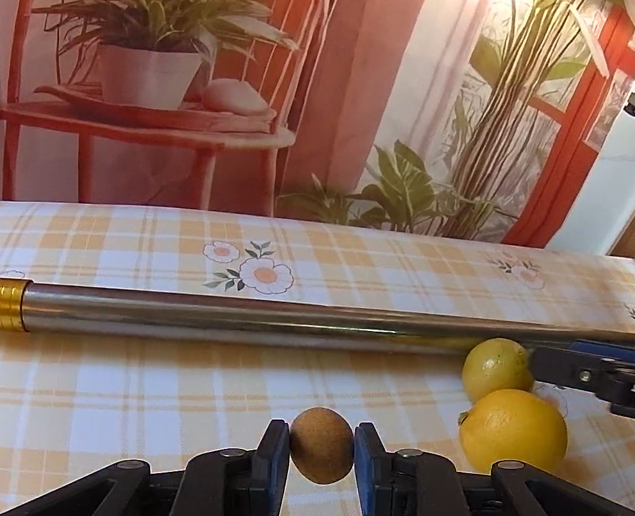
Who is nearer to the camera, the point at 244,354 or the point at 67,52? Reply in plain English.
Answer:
Of the point at 244,354 and the point at 67,52, the camera is closer to the point at 244,354.
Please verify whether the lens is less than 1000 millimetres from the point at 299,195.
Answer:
Yes.
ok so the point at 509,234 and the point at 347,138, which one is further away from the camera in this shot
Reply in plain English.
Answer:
Looking at the point at 509,234 and the point at 347,138, the one further back is the point at 509,234.
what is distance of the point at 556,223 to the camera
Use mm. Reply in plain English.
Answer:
The camera depth at the point at 556,223 is 759 millimetres.
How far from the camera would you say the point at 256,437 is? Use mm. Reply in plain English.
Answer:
In this image, the depth of the point at 256,437 is roughly 224 millimetres.
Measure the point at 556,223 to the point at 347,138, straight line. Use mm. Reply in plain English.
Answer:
The vector from the point at 556,223 to the point at 347,138 has a length of 409 millimetres.
